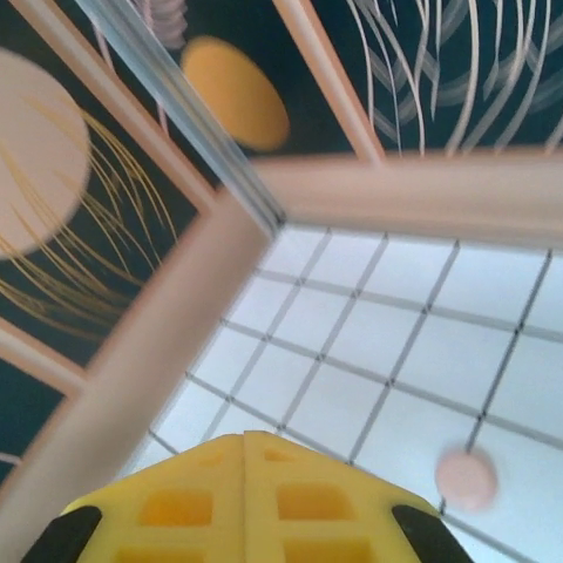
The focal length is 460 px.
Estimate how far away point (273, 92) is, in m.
0.59
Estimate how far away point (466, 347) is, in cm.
49.0
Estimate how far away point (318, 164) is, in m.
0.67
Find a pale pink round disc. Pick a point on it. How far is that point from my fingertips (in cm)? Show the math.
Where the fingertips would meet: pixel (244, 457), depth ≈ 9.3 cm
Pale pink round disc: pixel (465, 475), depth ≈ 40.7 cm
Forward = object depth - fingertip depth = 40.7 - 9.3 = 31.4 cm
Right of the fingertips ≈ 20.3 cm
Down from the fingertips ≈ 13.3 cm
Total distance = √(forward² + right² + down²) = √(31.4² + 20.3² + 13.3²) = 39.7 cm
